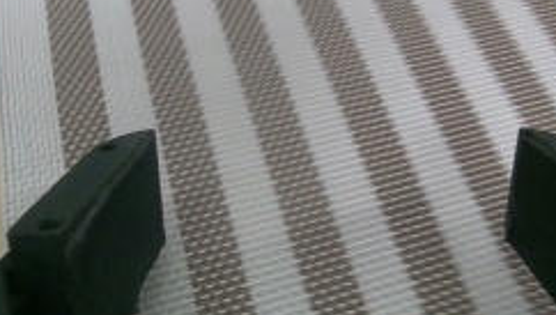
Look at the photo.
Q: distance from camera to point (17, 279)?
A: 6.4 centimeters
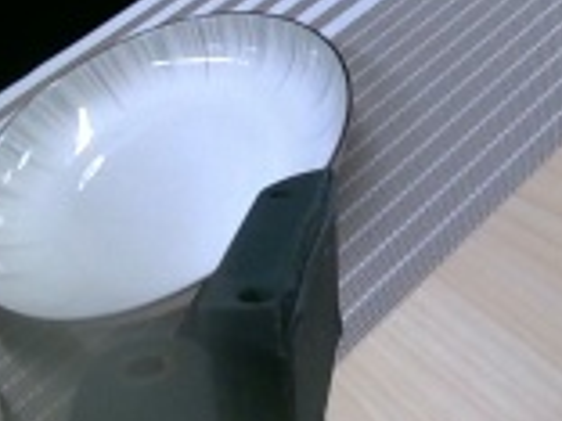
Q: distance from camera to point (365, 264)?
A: 30.9 centimeters
